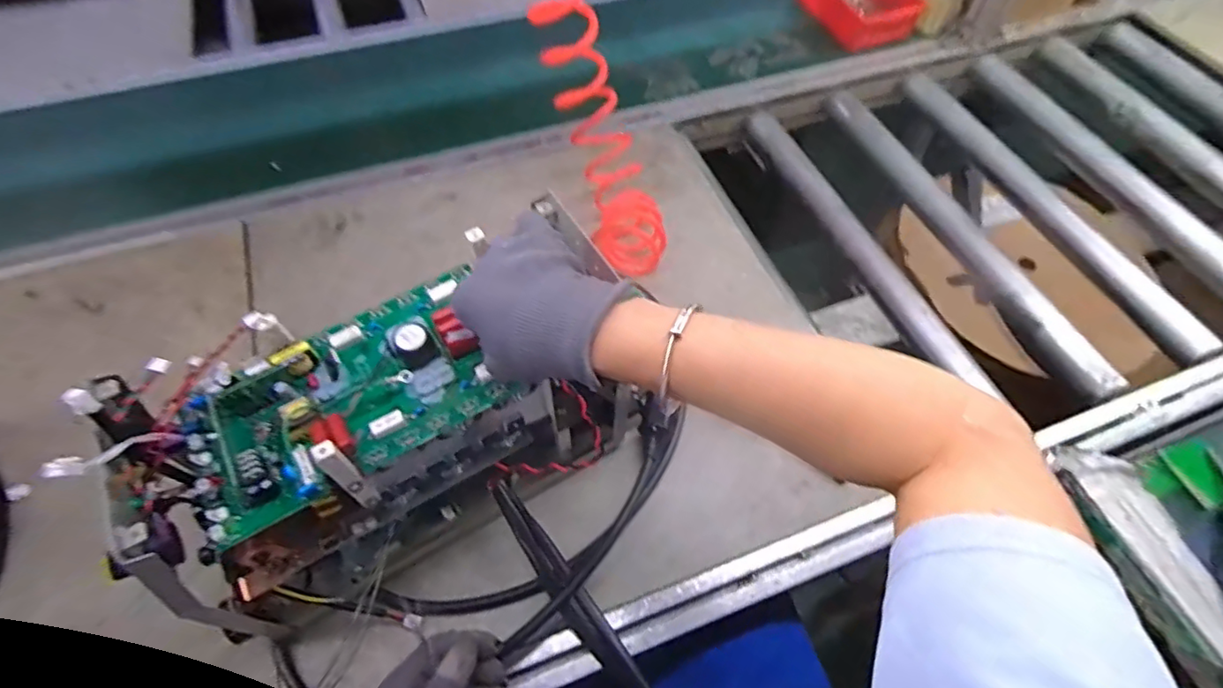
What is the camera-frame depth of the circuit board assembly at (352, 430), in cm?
47.6
